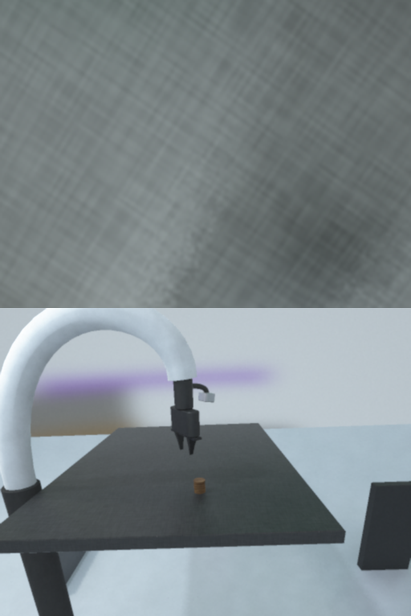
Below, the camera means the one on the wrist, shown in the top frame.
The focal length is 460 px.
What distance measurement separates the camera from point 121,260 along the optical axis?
8.43 inches

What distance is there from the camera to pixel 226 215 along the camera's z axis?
20.3cm

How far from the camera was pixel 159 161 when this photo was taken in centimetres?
20.9

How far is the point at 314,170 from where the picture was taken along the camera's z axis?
194 millimetres

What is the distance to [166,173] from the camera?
0.208m

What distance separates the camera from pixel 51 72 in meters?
0.217

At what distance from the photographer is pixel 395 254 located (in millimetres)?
188

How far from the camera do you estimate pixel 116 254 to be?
214mm
